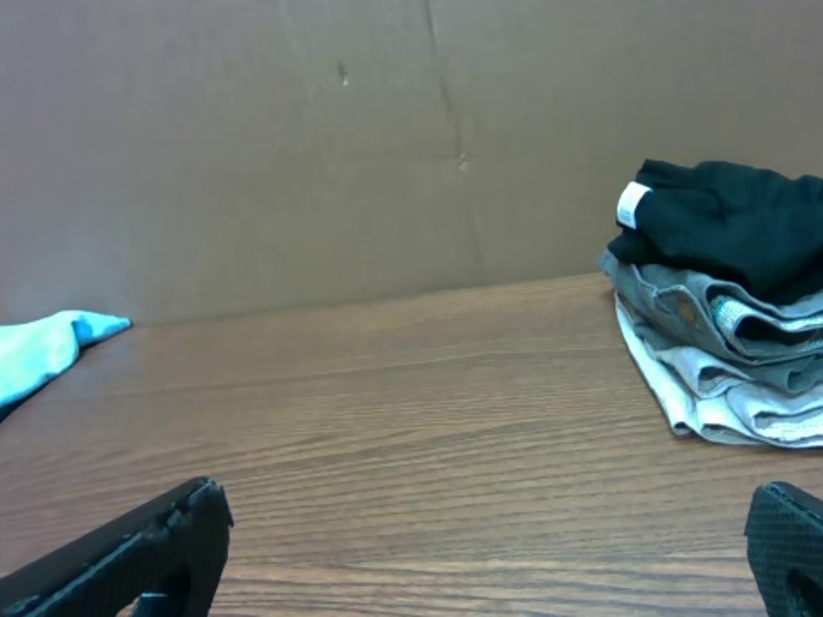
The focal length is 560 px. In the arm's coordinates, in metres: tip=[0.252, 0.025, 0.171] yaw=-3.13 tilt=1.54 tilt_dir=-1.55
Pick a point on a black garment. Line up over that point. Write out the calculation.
Black garment: pixel (756, 228)
Where the gripper would land: below the image
Gap right in the image ≈ 0.167 m
Gap up in the image ≈ 0.288 m
Image right, in the arm's axes = (cos(yaw), sin(yaw)) = (cos(-3.13), sin(-3.13)) = (-1.000, -0.012)
Image up, in the arm's axes = (-sin(yaw), cos(yaw)) = (0.012, -1.000)
Move = gap right × image right + gap up × image up = 0.167 × (-1.000, -0.012) + 0.288 × (0.012, -1.000) = (-0.164, -0.290) m
New position = tip + move = (0.252, 0.025) + (-0.164, -0.290) = (0.088, -0.265) m
Distance to move = √((-0.164)² + (-0.290)²) = 0.333 m
Already lined up (within 0.02 m)? 0.333 ≥ 0.02, so no
